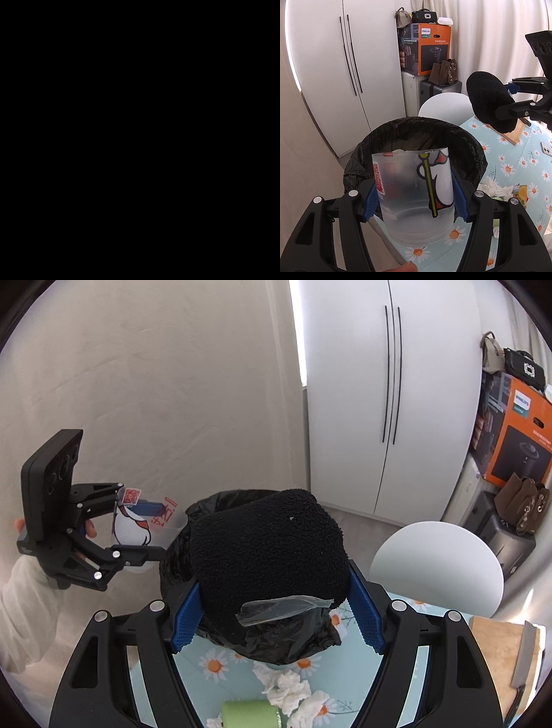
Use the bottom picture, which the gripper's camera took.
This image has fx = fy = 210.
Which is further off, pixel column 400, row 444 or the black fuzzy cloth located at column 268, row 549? Pixel column 400, row 444.
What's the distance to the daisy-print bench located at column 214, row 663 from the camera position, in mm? Around 303 millimetres.
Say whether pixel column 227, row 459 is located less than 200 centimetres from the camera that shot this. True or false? True.
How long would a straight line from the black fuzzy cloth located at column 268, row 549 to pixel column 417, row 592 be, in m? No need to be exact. Around 0.50 metres.
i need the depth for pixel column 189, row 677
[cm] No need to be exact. Around 28 centimetres.
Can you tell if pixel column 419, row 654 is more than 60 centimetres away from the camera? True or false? False.
